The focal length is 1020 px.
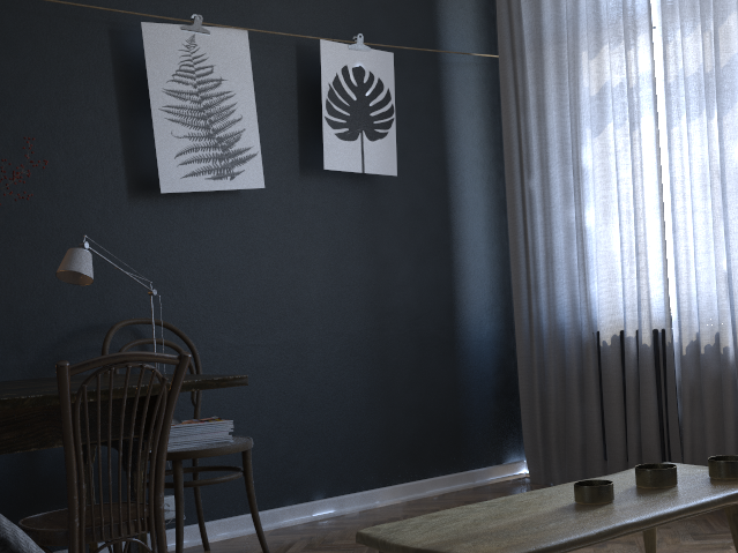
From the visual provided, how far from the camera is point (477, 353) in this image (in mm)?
5120

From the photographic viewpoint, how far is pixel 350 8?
189 inches

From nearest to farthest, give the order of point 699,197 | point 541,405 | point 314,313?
point 699,197 → point 314,313 → point 541,405

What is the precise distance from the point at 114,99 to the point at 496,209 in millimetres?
2030

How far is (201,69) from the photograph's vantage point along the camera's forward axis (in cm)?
422

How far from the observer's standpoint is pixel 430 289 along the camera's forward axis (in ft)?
16.3

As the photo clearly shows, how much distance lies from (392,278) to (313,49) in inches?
43.1

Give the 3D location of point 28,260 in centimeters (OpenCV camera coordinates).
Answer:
(-124, -5, 386)

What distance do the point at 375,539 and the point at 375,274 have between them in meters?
3.35

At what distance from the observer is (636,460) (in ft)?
14.6

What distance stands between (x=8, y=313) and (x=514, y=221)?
239cm

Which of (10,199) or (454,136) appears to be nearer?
(10,199)

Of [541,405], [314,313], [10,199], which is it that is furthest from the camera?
[541,405]

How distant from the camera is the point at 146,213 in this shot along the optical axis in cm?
414

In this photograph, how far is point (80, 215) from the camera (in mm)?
3982

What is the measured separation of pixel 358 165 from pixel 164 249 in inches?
38.4

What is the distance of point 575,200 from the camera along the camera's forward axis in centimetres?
469

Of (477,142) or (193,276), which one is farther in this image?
(477,142)

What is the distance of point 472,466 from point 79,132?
2.43 metres

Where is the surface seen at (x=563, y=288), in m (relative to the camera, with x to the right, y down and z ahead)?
(0.92, 0.05, 4.81)

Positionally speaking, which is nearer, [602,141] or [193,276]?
[193,276]

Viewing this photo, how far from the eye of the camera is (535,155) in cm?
489

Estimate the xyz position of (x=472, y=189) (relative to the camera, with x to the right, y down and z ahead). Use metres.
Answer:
(0.53, -0.44, 5.18)
